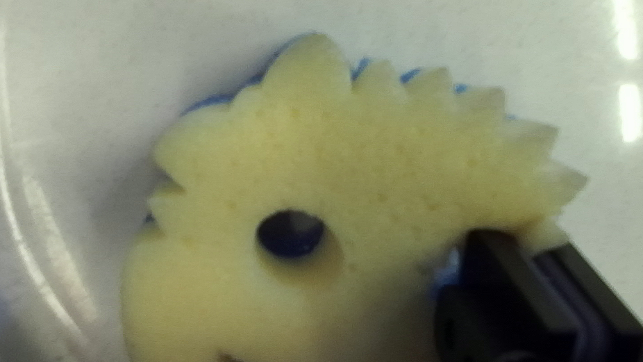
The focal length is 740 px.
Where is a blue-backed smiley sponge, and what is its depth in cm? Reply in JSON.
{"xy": [339, 169], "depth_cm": 14.5}
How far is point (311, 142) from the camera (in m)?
0.144
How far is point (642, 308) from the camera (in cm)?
21.0
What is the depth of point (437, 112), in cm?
13.9
